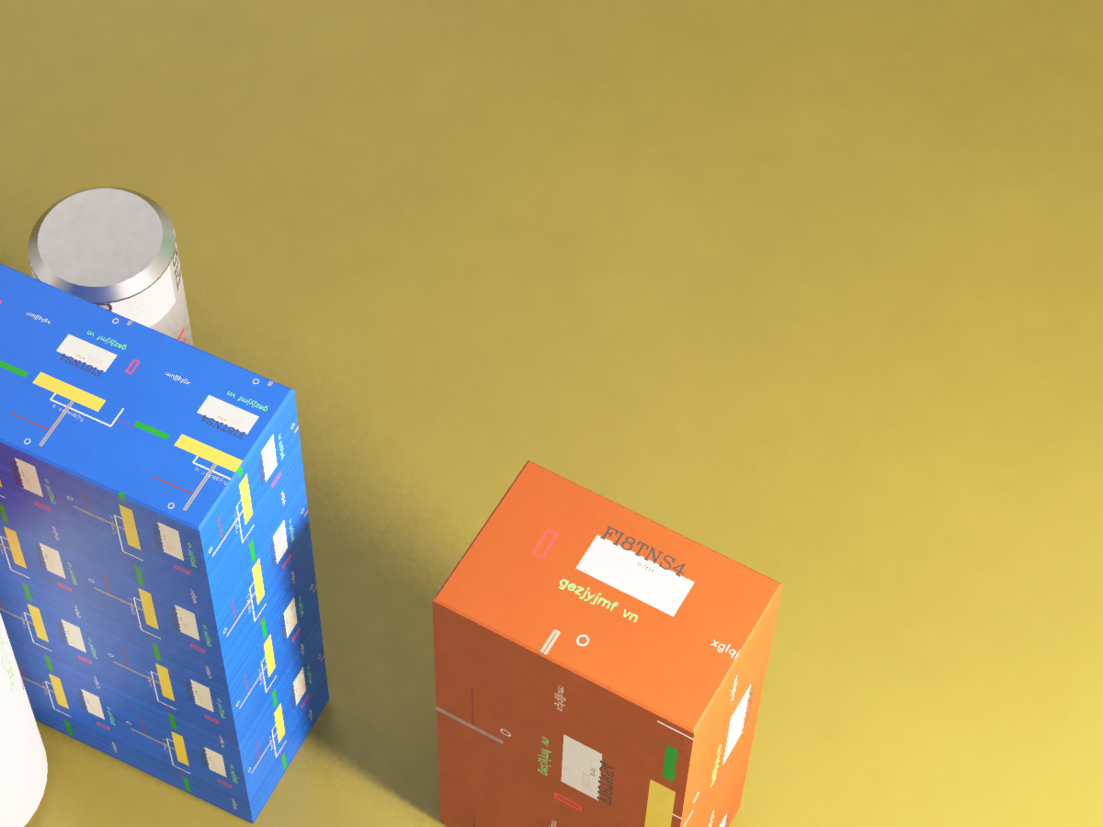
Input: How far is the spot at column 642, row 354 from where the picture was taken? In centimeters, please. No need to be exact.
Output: 105
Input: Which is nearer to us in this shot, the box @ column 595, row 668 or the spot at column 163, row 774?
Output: box @ column 595, row 668
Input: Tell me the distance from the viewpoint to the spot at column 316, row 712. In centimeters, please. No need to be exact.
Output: 95
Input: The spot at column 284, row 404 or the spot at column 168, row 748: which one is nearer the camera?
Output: spot at column 284, row 404
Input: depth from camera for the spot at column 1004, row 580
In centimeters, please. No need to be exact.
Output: 100
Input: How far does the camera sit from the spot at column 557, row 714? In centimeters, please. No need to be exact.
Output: 81
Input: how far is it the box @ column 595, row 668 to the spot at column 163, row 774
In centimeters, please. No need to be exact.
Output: 23
